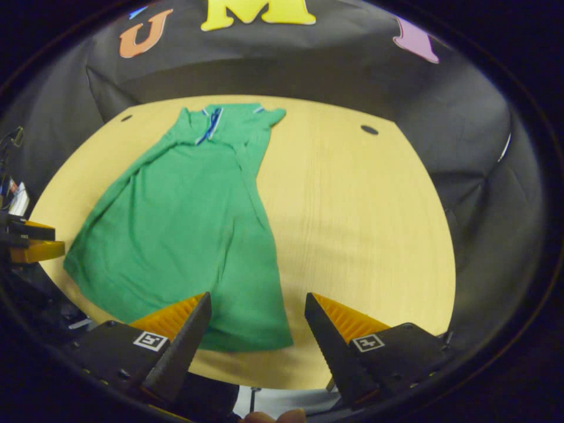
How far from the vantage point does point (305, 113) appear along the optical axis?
46.8cm

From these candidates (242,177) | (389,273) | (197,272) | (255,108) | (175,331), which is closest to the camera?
(175,331)

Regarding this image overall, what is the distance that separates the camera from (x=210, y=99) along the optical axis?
51.2cm

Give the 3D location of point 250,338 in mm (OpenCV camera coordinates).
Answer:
(-28, 148, 151)

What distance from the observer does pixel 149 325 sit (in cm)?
7.0

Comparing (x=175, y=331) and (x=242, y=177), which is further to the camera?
(x=242, y=177)

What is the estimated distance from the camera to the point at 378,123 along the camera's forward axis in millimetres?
496

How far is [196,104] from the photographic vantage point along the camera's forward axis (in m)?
0.479

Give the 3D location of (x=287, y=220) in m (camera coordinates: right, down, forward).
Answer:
(0.007, 0.013, 0.245)

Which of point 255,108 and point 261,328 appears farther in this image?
point 255,108

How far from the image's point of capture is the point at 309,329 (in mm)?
165

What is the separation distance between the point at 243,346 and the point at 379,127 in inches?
25.92

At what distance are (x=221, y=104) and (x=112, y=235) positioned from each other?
1.604 ft

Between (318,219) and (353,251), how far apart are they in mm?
67

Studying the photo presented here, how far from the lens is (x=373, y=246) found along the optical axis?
0.767 ft

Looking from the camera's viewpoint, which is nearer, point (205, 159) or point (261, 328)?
point (261, 328)

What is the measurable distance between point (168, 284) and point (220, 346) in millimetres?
100

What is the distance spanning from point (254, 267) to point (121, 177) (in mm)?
291

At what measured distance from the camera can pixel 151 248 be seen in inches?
7.55

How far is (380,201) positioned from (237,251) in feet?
0.788

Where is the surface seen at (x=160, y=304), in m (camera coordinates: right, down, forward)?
(-0.133, 0.120, 0.155)

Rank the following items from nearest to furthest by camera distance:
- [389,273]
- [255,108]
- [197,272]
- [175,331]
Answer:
[175,331] < [197,272] < [389,273] < [255,108]

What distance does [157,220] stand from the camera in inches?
8.50
